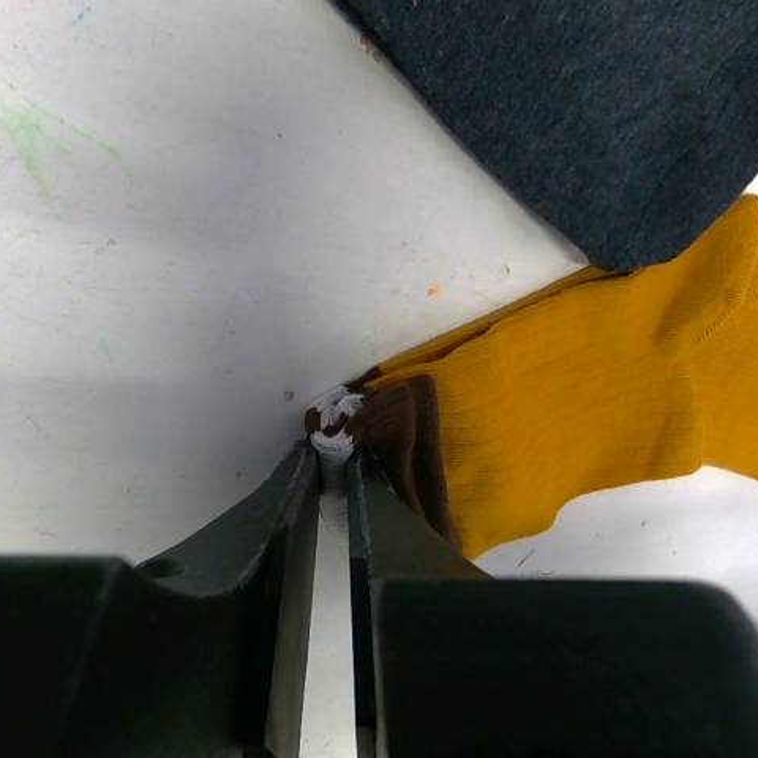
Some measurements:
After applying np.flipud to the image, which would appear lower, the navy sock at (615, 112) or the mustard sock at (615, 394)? The navy sock
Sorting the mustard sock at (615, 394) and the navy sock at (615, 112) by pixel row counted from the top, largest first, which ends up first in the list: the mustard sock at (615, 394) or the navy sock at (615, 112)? The mustard sock
